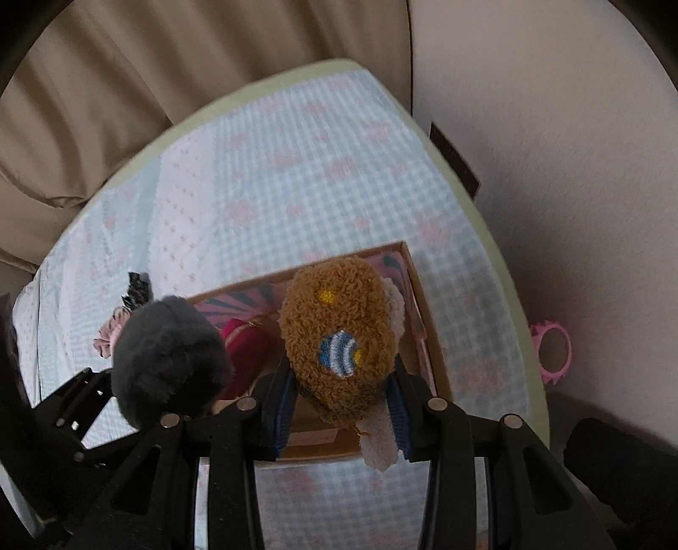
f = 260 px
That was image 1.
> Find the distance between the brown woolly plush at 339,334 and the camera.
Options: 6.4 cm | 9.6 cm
9.6 cm
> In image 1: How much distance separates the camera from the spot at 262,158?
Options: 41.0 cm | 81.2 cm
41.0 cm
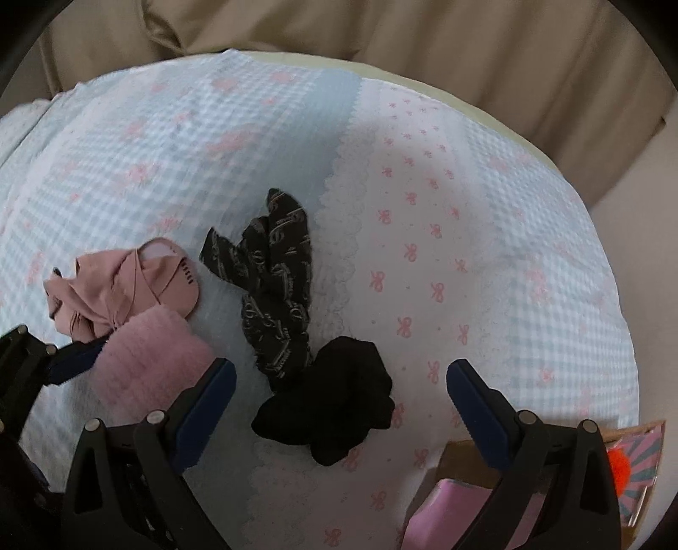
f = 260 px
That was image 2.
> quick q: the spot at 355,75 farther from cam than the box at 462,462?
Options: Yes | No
Yes
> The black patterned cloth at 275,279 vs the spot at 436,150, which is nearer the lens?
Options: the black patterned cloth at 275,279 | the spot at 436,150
the black patterned cloth at 275,279
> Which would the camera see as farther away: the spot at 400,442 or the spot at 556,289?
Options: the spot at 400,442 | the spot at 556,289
the spot at 556,289
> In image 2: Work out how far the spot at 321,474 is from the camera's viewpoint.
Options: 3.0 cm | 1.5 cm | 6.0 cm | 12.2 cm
12.2 cm
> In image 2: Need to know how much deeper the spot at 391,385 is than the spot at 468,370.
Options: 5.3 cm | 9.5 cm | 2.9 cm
5.3 cm
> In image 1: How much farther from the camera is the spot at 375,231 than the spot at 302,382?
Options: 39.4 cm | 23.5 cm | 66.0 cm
23.5 cm
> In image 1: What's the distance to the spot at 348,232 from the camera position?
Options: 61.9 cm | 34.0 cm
34.0 cm
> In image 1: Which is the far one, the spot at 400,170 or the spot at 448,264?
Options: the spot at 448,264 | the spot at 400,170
the spot at 400,170
